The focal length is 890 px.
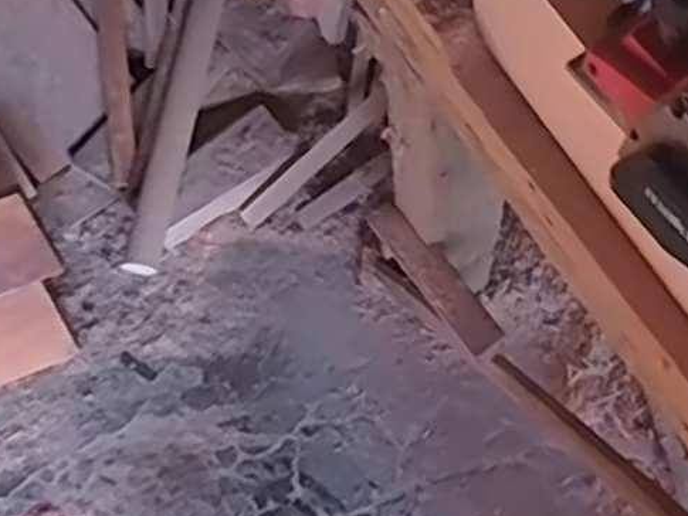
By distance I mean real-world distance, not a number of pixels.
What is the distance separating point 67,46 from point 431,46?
2.978 ft

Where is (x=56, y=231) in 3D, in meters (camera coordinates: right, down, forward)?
(-0.415, -0.041, 1.416)

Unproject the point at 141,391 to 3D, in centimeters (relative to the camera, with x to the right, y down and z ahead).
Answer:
(-27.1, 18.4, 131.2)

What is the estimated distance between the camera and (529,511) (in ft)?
3.88

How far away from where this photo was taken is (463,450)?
1.23 metres

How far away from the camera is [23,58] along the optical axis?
1.43 m

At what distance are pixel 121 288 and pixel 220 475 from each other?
32.2cm

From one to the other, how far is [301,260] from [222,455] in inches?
11.89

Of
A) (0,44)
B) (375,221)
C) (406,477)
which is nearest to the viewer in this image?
(375,221)

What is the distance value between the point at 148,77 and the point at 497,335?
74.9 centimetres

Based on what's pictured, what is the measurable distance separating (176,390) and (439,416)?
0.37 metres

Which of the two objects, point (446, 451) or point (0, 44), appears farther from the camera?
point (0, 44)

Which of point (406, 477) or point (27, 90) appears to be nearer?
point (406, 477)

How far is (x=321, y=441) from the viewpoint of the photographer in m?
1.25

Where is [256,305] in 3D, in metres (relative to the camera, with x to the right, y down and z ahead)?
(-0.121, 0.068, 1.347)

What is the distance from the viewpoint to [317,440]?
1254 millimetres

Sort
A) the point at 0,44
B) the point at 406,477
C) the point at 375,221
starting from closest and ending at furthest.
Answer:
1. the point at 375,221
2. the point at 406,477
3. the point at 0,44

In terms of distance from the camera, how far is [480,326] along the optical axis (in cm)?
100.1

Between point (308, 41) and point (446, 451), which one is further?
point (308, 41)

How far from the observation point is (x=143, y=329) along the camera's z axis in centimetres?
135.1

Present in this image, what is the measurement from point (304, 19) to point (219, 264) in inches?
16.24

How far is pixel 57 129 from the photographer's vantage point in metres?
1.45

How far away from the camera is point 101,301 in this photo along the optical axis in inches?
53.95
